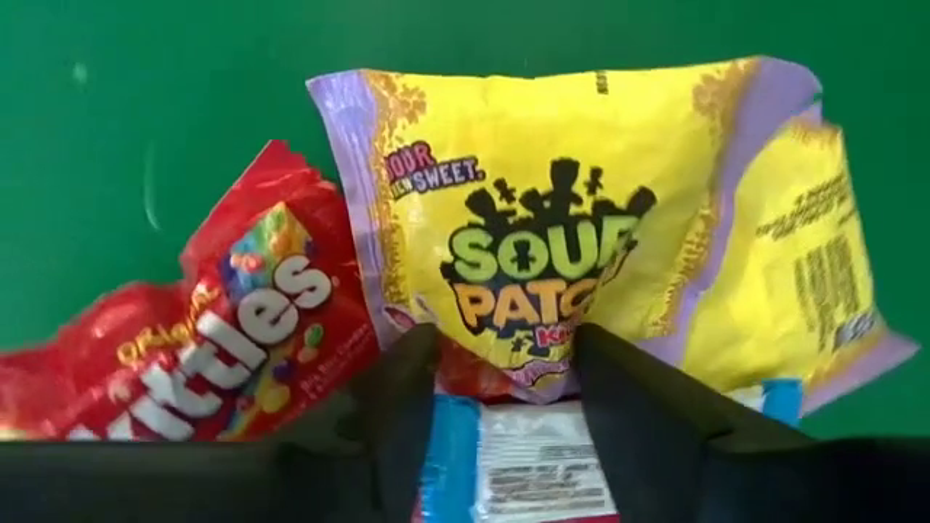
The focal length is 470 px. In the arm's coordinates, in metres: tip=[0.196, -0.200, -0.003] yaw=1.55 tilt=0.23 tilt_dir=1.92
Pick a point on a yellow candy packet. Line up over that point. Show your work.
Yellow candy packet: at (509, 173)
Spot straight below the gripper: (511, 348)
Offset right in the picture ≈ -0.006 m
Offset up in the picture ≈ 0.041 m
Picture right, in the arm's axes = (cos(yaw), sin(yaw)) = (cos(1.55), sin(1.55)) = (0.021, 1.000)
Picture up, in the arm's axes = (-sin(yaw), cos(yaw)) = (-1.000, 0.021)
Move = offset right × picture right + offset up × picture up = -0.006 × (0.021, 1.000) + 0.041 × (-1.000, 0.021) = (-0.041, -0.005) m
New position = tip + move = (0.196, -0.200) + (-0.041, -0.005) = (0.155, -0.205) m
Length of the move = √((-0.041)² + (-0.005)²) = 0.041 m
Already lined up (within 0.02 m)? 0.041 ≥ 0.02, so no
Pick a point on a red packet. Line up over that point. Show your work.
Red packet: at (198, 358)
Spot straight below the gripper: (511, 348)
Offset right in the picture ≈ -0.062 m
Offset up in the picture ≈ 0.010 m (measured in the arm's xy plane; from this camera angle, the point appears below the landing spot)
Picture right, in the arm's axes = (cos(yaw), sin(yaw)) = (cos(1.55), sin(1.55)) = (0.021, 1.000)
Picture up, in the arm's axes = (-sin(yaw), cos(yaw)) = (-1.000, 0.021)
Move = offset right × picture right + offset up × picture up = -0.062 × (0.021, 1.000) + 0.010 × (-1.000, 0.021) = (-0.011, -0.062) m
New position = tip + move = (0.196, -0.200) + (-0.011, -0.062) = (0.185, -0.262) m
Length of the move = √((-0.011)² + (-0.062)²) = 0.063 m
Already lined up (within 0.02 m)? 0.063 ≥ 0.02, so no
